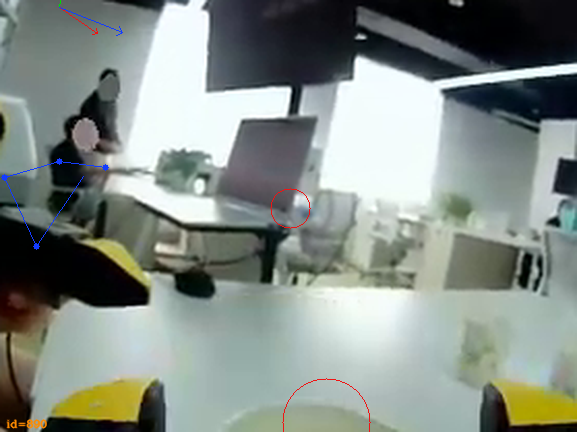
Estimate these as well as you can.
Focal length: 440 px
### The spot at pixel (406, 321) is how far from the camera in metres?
0.76 m

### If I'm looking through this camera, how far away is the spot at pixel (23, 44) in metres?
4.13 m

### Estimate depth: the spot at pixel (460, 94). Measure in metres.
5.96 m

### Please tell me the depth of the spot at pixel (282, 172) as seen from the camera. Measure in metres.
1.04 m

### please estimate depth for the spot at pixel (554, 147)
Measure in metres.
5.82 m

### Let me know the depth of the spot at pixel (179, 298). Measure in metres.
0.69 m

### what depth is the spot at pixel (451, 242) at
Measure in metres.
4.21 m

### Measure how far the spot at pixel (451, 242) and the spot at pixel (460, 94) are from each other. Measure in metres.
2.86 m

